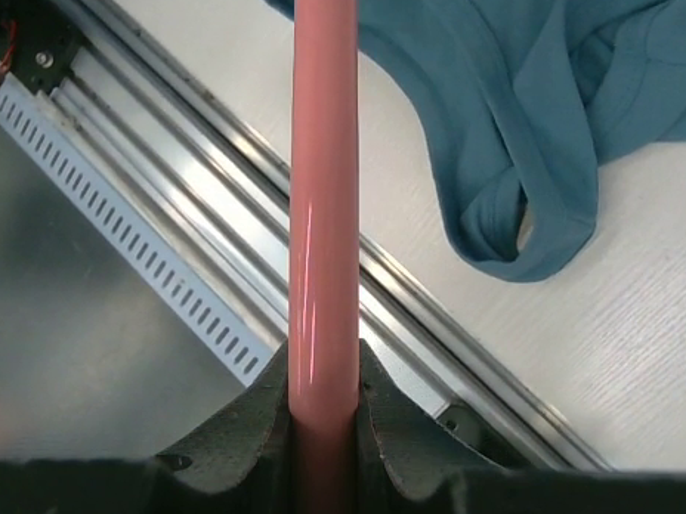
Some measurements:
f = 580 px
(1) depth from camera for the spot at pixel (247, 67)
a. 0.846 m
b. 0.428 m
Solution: b
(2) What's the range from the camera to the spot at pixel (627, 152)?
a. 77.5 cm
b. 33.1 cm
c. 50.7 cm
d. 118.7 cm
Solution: b
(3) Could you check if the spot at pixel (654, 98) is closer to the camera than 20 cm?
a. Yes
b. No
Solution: b
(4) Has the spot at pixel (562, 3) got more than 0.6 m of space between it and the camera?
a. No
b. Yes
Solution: a
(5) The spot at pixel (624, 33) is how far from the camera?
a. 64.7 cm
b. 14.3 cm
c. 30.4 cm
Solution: c
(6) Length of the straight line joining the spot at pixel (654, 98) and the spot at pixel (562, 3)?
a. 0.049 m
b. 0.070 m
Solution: b
